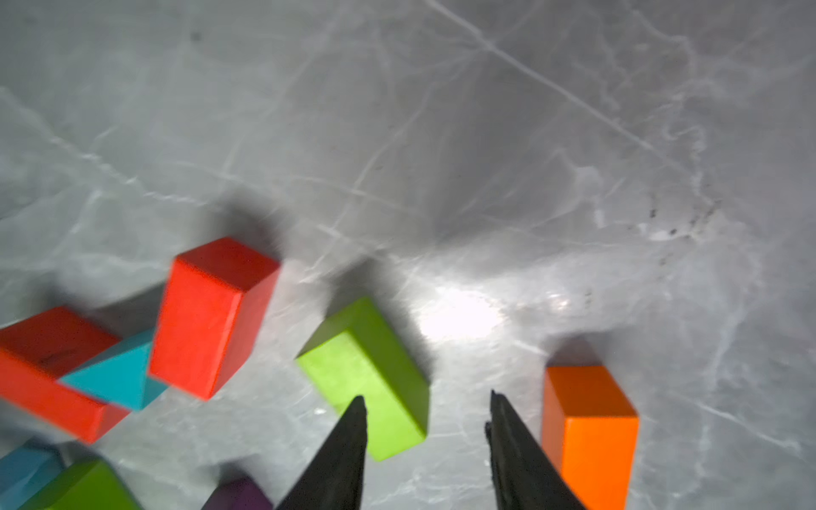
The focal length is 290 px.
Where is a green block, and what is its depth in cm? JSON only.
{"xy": [355, 360], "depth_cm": 11.8}
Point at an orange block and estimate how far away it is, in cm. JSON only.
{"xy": [590, 415], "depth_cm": 11.9}
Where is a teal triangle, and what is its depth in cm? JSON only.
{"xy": [111, 378], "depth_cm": 13.1}
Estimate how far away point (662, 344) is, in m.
0.138
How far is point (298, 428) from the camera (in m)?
0.172
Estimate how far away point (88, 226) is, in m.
0.145
